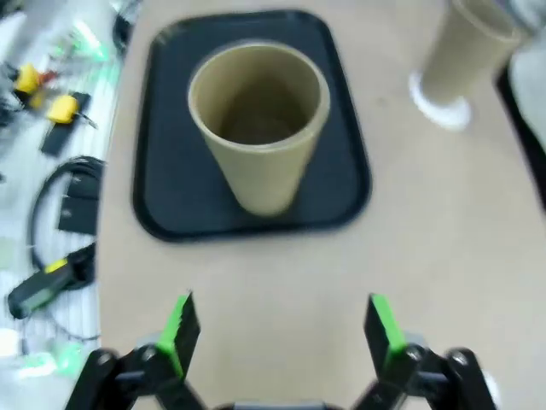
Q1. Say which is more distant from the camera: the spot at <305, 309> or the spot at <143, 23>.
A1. The spot at <143, 23> is further.

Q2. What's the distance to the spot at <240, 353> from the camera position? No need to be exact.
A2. It's about 0.28 m away.

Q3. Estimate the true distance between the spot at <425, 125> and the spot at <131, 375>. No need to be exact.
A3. Just about 0.41 m.

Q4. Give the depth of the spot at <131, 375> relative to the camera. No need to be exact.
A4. It's roughly 0.08 m from the lens.

